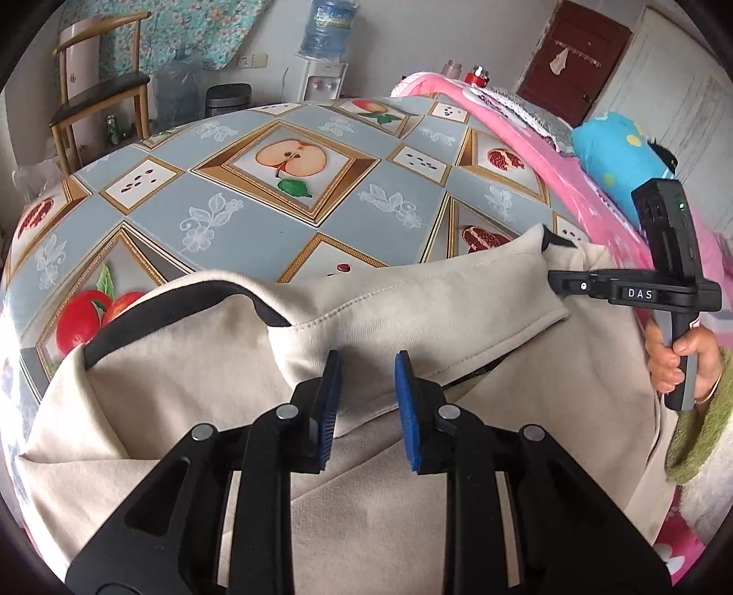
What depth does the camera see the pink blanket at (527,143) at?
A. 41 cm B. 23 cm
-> A.
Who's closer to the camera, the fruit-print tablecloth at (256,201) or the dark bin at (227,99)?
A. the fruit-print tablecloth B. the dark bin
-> A.
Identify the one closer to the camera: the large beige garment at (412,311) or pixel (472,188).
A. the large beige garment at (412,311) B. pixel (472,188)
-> A.
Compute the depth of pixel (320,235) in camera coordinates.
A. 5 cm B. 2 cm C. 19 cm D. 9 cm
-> C.
